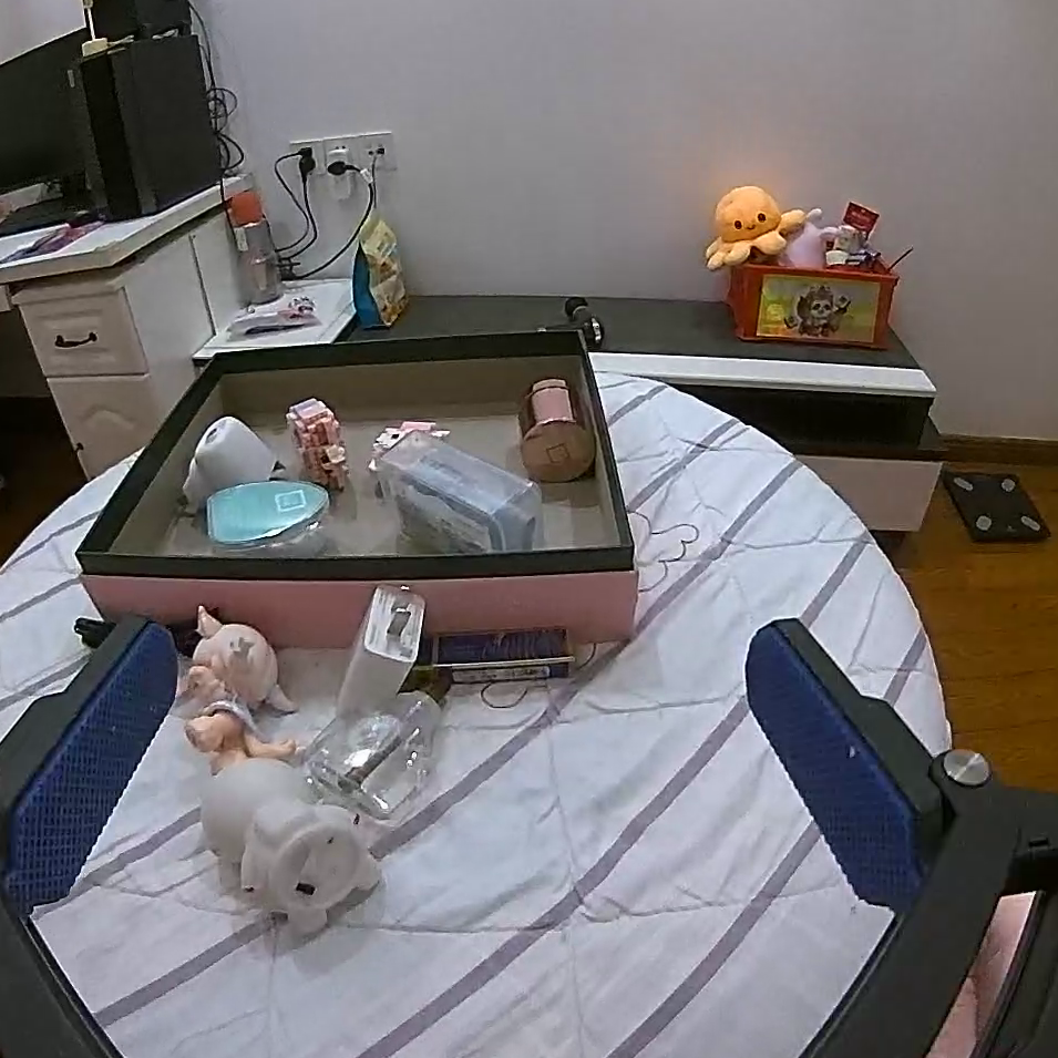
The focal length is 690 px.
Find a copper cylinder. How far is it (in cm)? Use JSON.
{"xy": [558, 449], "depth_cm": 40.6}
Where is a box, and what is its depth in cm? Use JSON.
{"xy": [780, 305], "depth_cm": 119.8}
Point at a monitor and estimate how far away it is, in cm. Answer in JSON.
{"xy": [23, 140], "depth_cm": 137.3}
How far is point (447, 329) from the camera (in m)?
1.402
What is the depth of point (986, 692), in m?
0.893
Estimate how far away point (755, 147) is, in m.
1.242
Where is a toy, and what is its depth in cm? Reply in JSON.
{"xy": [749, 224], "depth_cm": 117.2}
